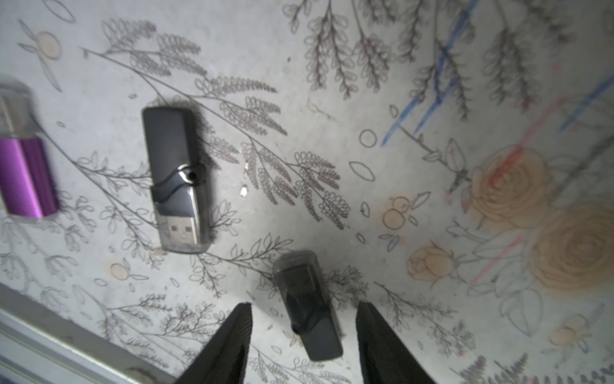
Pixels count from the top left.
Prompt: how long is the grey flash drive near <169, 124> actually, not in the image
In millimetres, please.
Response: close to 53 millimetres

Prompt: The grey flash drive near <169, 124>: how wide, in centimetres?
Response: My estimate is 1.9 centimetres.

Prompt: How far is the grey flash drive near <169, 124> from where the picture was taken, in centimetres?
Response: It's about 7.5 centimetres away.

